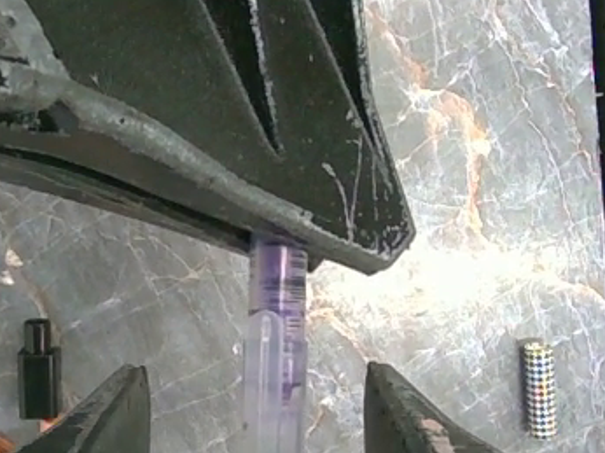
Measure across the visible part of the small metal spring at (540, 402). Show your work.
Physical size ≈ 3.6 cm
Edge pixels: (536, 339), (543, 437)
Size in the image = sqrt((543 - 536)^2 + (437 - 339)^2) = 98 px
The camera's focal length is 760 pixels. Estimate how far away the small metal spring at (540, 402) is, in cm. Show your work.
Distance = focal length * physical size / size in the image = 760 * 3.6 / 98 = 27.9 cm
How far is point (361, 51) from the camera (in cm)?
12.3
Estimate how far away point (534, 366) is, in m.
0.272
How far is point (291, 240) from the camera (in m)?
0.122
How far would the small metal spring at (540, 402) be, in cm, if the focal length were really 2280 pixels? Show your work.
Distance = focal length * physical size / size in the image = 2280 * 3.6 / 98 = 83.8 cm
